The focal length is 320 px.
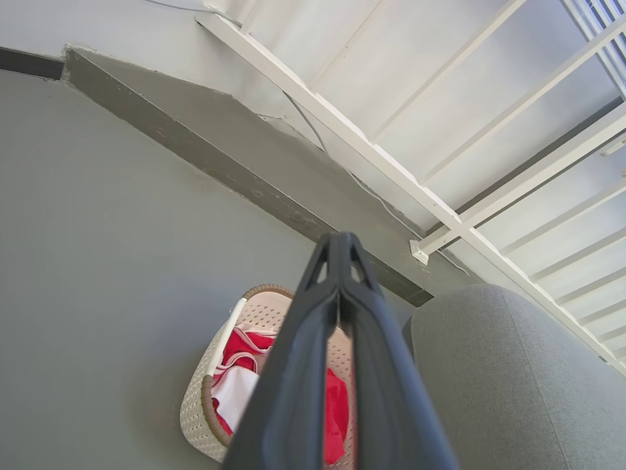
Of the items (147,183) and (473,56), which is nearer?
(147,183)

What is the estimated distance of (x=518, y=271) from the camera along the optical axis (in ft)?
3.30

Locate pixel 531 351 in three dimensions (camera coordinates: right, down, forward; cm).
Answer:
(37.2, 19.9, 52.2)

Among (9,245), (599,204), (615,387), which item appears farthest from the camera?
(599,204)

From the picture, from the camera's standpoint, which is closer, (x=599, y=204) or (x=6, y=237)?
(x=6, y=237)

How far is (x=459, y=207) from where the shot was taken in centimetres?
112.6

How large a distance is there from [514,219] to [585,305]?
1.462ft

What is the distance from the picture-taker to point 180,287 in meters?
0.54

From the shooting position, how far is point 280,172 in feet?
2.58

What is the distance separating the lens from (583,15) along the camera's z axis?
0.60 m

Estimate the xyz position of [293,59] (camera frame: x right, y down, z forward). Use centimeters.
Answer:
(-5.3, -46.7, 82.7)

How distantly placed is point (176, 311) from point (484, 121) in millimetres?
974

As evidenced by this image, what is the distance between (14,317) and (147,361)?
0.548 ft

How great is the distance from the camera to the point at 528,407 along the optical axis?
0.46 meters

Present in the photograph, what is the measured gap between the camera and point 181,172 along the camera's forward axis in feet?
2.25

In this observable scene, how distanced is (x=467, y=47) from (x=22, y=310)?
85.6cm

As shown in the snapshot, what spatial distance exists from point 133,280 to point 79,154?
10.02 inches

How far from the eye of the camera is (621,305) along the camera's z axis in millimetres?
1049

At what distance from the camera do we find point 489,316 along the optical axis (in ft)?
1.92

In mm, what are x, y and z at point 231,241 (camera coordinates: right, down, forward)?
(-167, 14, 664)

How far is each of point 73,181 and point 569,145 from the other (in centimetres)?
106.8

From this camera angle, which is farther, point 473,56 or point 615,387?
point 473,56

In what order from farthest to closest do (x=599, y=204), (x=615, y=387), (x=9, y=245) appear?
(x=599, y=204) > (x=615, y=387) > (x=9, y=245)
